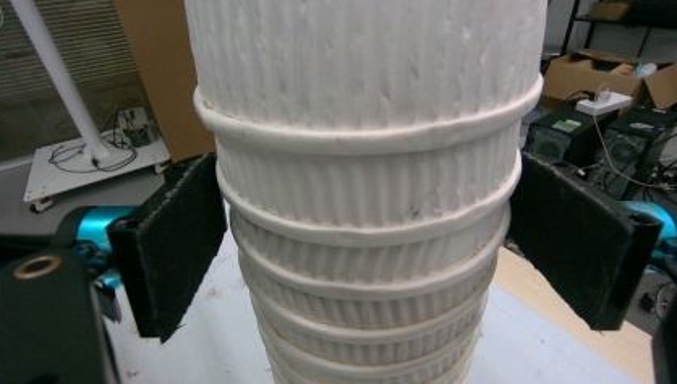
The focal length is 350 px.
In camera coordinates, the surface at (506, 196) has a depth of 7 cm.
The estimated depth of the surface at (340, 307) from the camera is 7 cm.
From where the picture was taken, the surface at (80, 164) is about 185 cm away.
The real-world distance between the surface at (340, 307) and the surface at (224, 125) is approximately 4 cm.
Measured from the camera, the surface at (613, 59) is 220 cm away.
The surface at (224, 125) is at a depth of 6 cm.
